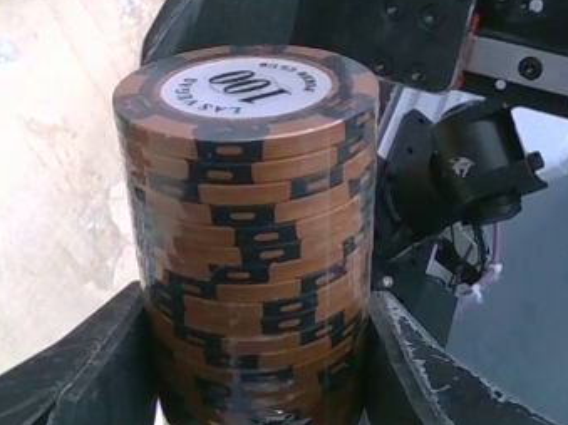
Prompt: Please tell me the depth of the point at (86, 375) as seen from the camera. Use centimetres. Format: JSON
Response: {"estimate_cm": 9.5}

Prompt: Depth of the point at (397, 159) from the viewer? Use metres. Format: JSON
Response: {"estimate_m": 0.626}

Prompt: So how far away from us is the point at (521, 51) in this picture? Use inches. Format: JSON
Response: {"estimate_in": 6.5}

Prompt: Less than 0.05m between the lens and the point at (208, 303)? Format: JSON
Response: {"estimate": false}

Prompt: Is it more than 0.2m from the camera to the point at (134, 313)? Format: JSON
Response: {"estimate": false}

